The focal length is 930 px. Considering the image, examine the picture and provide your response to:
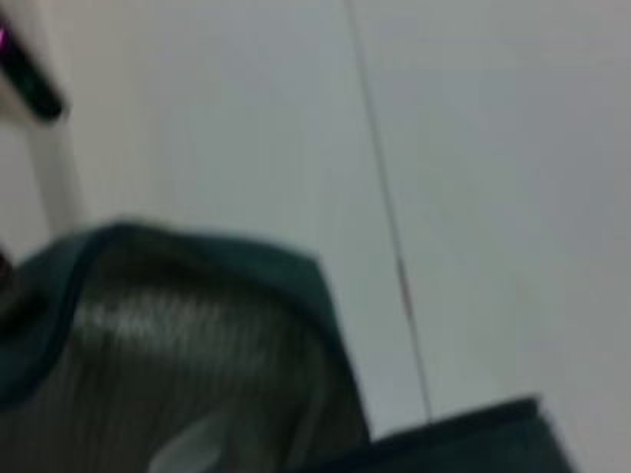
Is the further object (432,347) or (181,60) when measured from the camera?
(181,60)

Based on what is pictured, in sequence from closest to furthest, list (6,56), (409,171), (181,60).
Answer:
(6,56) → (409,171) → (181,60)

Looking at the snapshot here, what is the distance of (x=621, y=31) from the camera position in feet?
1.635

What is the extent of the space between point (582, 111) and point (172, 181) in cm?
53.5

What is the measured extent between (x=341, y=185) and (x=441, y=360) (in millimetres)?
156

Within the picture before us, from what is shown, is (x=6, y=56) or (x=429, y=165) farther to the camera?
(x=429, y=165)

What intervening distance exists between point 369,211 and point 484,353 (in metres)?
0.141

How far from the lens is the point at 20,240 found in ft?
4.532

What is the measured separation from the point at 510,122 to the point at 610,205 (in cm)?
8.2

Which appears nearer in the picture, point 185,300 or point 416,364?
point 185,300

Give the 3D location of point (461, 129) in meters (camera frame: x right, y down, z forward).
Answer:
(0.094, -0.069, 0.605)

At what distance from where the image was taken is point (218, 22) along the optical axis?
813 mm

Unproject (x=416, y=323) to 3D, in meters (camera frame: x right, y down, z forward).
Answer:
(0.076, 0.065, 0.688)

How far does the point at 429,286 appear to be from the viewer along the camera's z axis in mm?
668

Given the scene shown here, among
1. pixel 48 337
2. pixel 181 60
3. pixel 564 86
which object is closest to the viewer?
pixel 48 337

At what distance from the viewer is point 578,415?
0.585 m

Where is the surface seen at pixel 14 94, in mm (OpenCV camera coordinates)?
(-133, -63, 420)

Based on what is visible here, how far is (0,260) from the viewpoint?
11.59 inches

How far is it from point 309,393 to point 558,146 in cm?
28.0

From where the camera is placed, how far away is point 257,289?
1.020 feet

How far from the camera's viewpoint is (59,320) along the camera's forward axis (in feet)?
0.904

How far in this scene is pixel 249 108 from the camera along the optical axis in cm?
80.5

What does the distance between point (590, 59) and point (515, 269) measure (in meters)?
0.145
